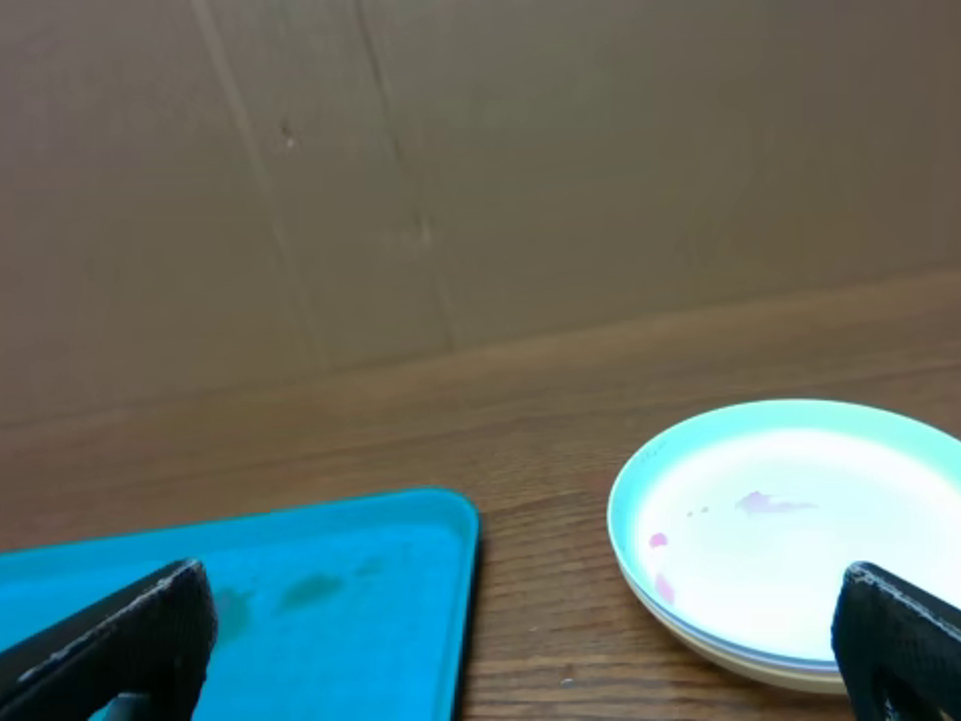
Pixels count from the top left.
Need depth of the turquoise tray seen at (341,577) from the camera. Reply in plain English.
I'd say 37.8cm.
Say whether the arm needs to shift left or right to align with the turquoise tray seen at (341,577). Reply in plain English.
Looks like left.
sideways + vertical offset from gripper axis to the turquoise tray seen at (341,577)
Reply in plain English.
It's 10.6cm left and 20.3cm down.
